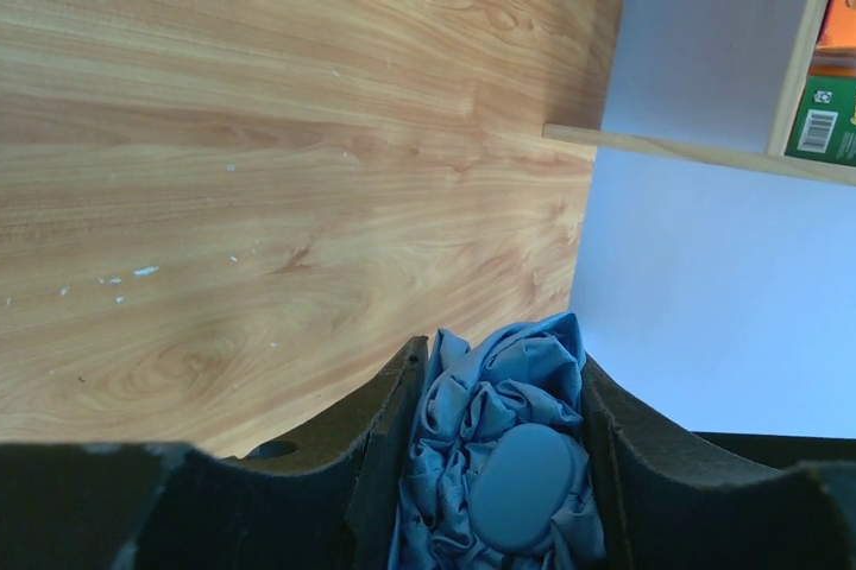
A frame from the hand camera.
Can I get the width of the blue oval cap? Reply in plain English. Answer: About 16 mm, judging by the image.
Report the longest visible dimension of the blue oval cap. Reply in plain English. Answer: Somewhere around 24 mm.
